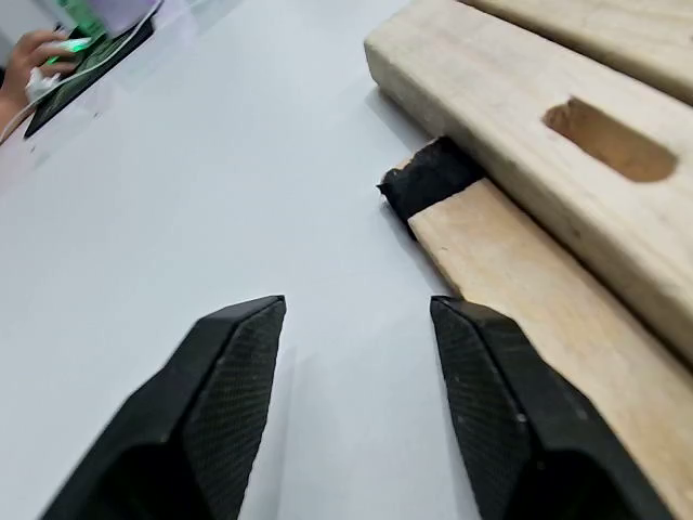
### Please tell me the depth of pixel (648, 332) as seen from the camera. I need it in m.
0.071 m

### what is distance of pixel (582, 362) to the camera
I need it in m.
0.071 m

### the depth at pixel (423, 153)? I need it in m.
0.113 m

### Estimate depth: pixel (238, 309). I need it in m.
0.085 m

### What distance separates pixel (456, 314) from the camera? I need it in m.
0.080 m

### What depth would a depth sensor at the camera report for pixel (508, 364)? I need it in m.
0.061 m

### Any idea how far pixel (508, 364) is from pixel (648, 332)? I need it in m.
0.036 m

